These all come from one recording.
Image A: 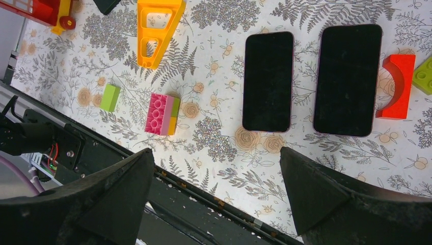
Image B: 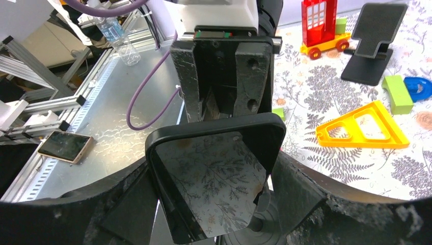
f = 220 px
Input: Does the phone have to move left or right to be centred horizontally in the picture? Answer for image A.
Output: left
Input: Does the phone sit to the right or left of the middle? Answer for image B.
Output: left
